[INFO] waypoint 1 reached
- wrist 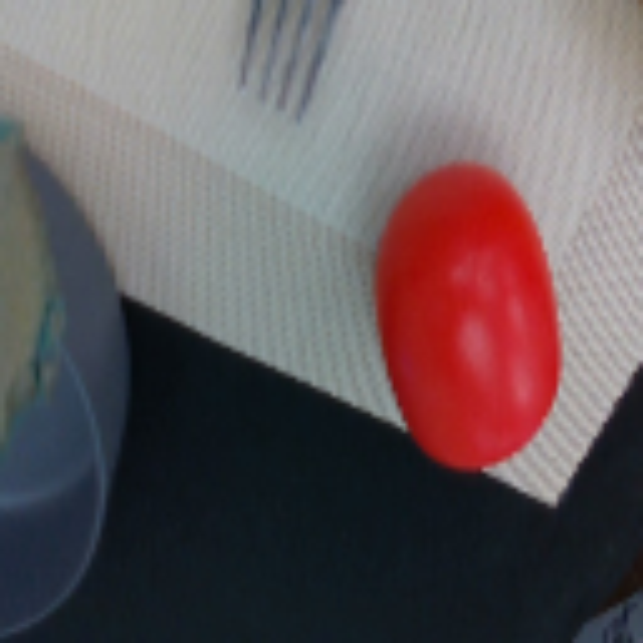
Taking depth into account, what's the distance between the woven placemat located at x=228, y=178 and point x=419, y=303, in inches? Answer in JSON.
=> {"answer_in": 2.6}
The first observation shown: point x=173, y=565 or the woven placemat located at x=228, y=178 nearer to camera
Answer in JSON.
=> {"answer": "woven placemat located at x=228, y=178"}
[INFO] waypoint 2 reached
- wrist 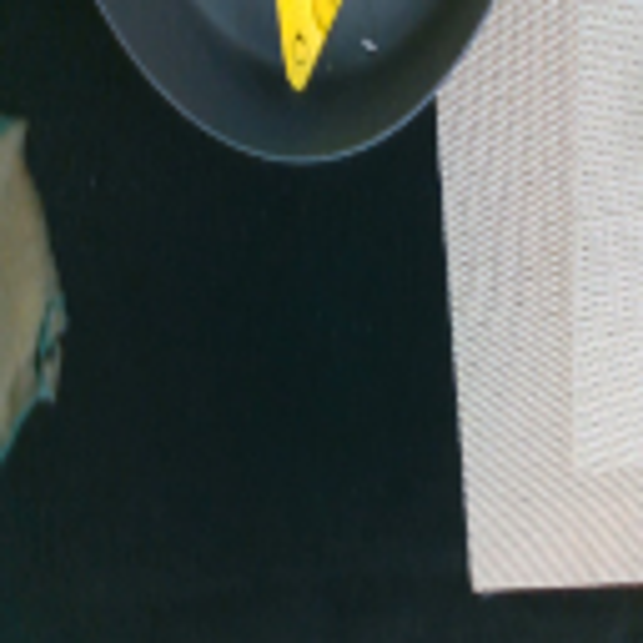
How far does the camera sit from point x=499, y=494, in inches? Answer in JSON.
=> {"answer_in": 8.6}
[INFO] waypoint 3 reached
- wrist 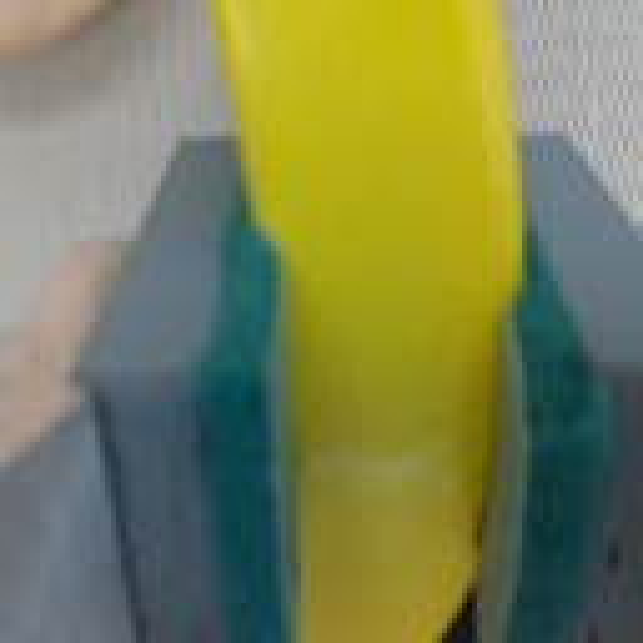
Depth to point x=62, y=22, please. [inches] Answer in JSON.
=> {"answer_in": 6.4}
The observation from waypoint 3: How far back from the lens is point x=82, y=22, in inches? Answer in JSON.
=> {"answer_in": 6.5}
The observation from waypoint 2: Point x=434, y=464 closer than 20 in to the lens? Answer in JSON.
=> {"answer": true}
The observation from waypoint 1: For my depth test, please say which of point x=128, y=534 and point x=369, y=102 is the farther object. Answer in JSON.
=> {"answer": "point x=128, y=534"}
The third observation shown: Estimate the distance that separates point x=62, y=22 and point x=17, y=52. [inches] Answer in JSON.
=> {"answer_in": 0.7}
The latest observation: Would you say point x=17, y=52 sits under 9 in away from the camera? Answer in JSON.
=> {"answer": true}
